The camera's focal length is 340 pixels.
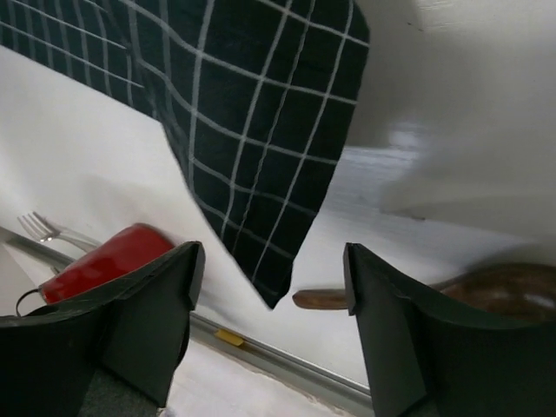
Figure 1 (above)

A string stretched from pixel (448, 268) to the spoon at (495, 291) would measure 23 millimetres.
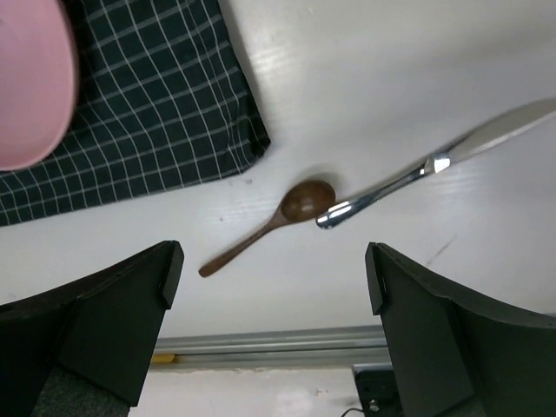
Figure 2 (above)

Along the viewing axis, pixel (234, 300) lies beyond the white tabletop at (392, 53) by 125 millimetres.
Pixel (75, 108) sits 273 millimetres from the camera.
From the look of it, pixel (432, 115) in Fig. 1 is 121 millimetres from the camera.
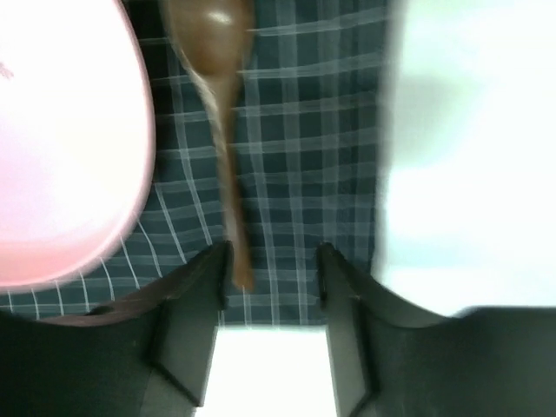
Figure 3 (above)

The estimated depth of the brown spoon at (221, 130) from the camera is 158 millimetres.
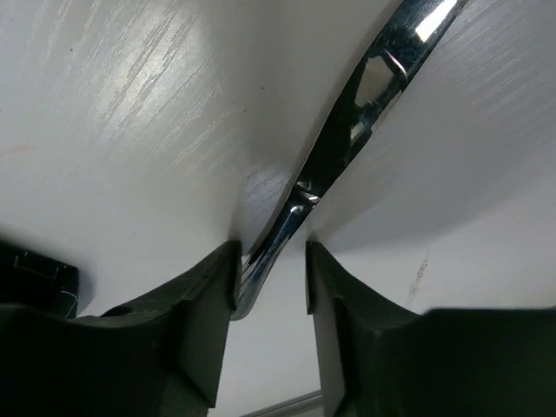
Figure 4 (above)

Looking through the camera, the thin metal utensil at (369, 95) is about 101 millimetres away.
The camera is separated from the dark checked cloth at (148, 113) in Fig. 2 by 263 millimetres.
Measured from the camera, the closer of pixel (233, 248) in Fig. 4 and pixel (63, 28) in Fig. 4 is pixel (63, 28) in Fig. 4.
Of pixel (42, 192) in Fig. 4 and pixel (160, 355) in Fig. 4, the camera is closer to pixel (160, 355) in Fig. 4.
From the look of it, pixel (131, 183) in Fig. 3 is 157 millimetres from the camera.
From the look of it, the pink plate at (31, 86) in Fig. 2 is 269 millimetres from the camera.
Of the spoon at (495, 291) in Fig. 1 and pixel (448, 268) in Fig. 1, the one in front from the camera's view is the spoon at (495, 291) in Fig. 1.
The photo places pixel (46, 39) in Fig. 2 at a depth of 249 millimetres.
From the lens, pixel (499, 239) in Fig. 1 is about 134 millimetres away.
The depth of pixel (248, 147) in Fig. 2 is 242 millimetres.
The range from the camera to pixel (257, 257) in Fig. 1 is 112 millimetres.
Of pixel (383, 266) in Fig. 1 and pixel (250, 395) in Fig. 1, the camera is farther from pixel (250, 395) in Fig. 1.
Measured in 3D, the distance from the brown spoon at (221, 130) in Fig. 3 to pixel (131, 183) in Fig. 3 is 49 millimetres.
